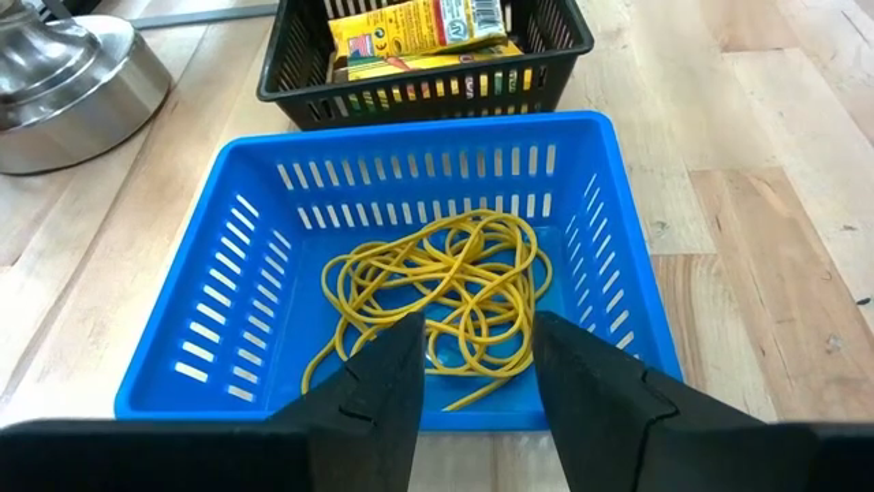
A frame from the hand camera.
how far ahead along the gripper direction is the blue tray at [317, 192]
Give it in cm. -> 9.6
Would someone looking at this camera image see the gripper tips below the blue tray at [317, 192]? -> yes
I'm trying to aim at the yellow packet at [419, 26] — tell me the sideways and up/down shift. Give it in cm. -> left 2.2, up 8.7
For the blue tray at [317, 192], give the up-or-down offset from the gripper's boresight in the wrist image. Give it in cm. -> up 1.3
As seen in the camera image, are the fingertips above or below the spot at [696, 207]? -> below
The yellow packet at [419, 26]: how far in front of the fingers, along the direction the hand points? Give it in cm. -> 15.9
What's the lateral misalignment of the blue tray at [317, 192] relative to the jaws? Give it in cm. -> left 6.5
